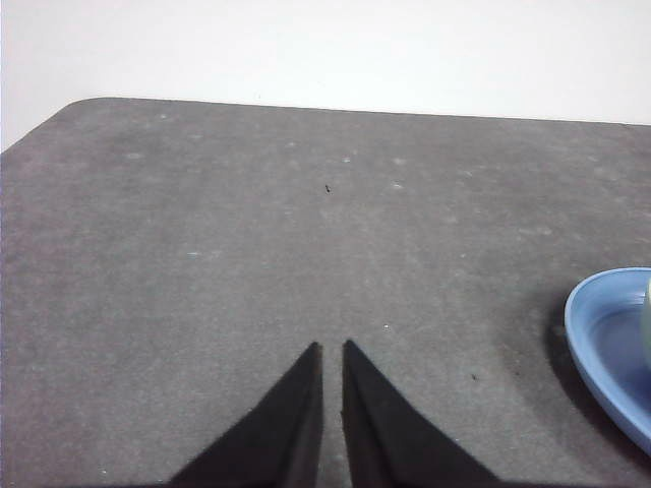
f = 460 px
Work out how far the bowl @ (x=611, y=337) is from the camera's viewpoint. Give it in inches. In this image, the depth of the bowl @ (x=611, y=337) is roughly 12.4 inches.
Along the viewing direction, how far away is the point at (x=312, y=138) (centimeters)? In camera coordinates, the point at (x=312, y=138) has a depth of 59.2 centimeters.
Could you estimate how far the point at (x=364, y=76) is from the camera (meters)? The point at (x=364, y=76) is at a depth of 0.672 meters.
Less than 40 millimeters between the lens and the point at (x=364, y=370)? no
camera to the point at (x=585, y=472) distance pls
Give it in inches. The distance between the lens and the point at (x=585, y=472) is 9.1 inches.
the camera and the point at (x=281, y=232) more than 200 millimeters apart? yes
